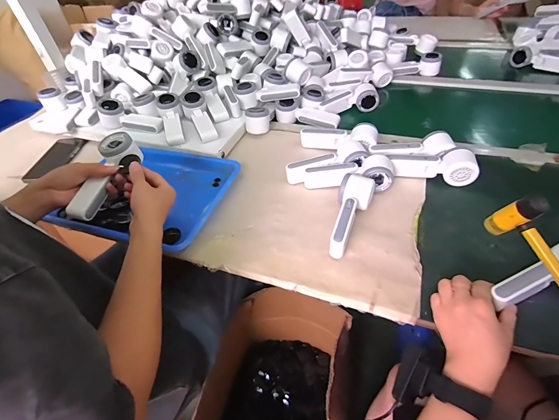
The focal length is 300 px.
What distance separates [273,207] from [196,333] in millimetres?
282

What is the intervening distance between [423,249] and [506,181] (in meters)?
0.253

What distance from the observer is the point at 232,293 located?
0.691m

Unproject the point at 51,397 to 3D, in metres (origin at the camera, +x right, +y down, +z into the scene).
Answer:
(-0.172, 0.141, 0.230)

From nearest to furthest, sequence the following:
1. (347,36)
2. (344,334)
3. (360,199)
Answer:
(360,199) → (344,334) → (347,36)

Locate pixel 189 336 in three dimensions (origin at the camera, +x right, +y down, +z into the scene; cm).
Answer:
(-16.5, 23.0, 55.4)

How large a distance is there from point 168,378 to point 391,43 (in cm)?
112.6

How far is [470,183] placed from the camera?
1.850 ft

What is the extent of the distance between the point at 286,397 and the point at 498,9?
1.785 meters

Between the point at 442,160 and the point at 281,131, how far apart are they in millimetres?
377

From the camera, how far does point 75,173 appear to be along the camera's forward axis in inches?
19.87

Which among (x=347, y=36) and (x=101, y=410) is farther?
(x=347, y=36)

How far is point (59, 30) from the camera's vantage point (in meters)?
2.097

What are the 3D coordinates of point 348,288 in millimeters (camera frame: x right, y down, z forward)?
(103, 117, 453)

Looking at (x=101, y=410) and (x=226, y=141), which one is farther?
(x=226, y=141)

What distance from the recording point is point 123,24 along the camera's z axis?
964mm

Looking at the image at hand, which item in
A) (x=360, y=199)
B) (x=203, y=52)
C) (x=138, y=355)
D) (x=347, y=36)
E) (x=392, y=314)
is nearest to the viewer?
(x=138, y=355)

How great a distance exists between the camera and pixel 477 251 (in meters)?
0.482

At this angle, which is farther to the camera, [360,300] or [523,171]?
[523,171]

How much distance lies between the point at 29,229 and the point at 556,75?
1291 mm

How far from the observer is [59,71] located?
2.957 ft

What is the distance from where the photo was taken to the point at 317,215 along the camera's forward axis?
559 mm

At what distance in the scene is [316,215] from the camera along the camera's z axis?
0.559 meters
